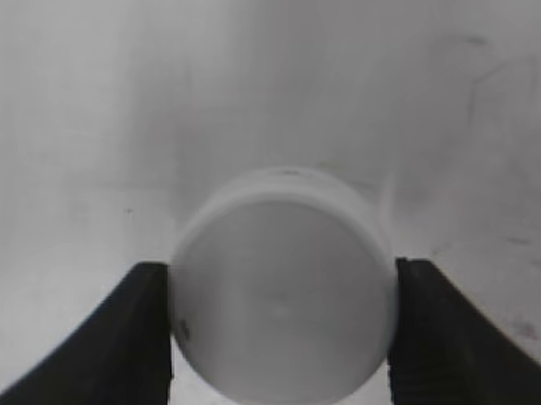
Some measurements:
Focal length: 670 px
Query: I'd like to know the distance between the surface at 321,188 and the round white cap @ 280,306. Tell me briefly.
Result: As the crow flies, the surface at 321,188 to the round white cap @ 280,306 is 22 mm.
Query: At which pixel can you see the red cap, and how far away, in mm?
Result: I can't find the red cap in this picture.
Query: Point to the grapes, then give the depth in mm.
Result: I don't see any grapes in this image.
